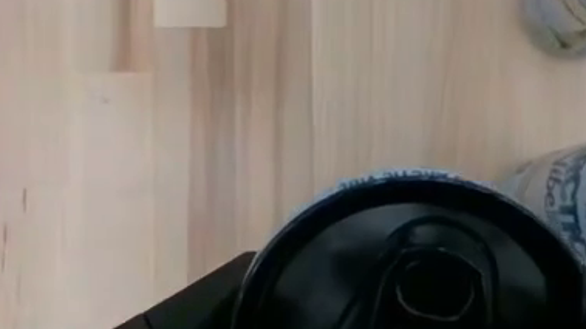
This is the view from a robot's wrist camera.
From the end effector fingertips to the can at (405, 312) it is 3.0 cm.
